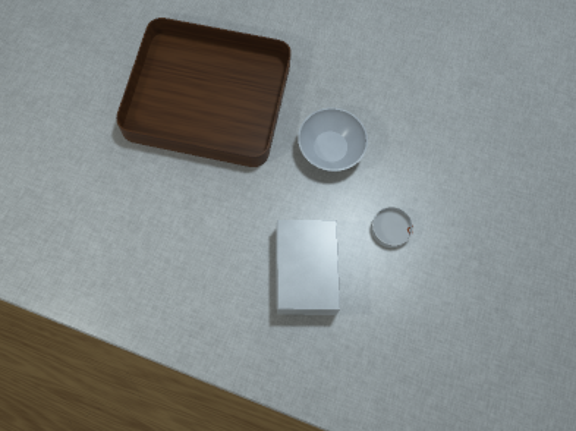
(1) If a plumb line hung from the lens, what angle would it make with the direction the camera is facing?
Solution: Around 19°
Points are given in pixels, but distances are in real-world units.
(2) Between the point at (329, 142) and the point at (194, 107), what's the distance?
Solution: Around 19.2 cm
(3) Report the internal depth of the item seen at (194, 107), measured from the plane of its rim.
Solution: Around 3.2 cm
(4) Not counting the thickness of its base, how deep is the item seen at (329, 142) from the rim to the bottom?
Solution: Around 2.4 cm
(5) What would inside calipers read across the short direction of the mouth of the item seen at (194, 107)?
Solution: Around 17.7 cm
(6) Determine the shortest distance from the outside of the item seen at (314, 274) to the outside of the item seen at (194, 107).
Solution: Around 9.0 cm
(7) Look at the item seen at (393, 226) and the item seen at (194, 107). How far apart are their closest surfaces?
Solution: Around 16.0 cm
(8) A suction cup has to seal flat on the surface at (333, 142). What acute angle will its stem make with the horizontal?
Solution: Around 90°
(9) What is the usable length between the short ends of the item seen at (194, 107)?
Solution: Around 20.2 cm
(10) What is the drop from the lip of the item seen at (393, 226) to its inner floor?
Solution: Around 0.9 cm
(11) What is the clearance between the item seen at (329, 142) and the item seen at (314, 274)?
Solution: Around 6.9 cm
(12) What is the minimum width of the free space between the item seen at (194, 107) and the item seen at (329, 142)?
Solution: Around 3.3 cm
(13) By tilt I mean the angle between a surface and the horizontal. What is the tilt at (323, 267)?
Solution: Around 0°
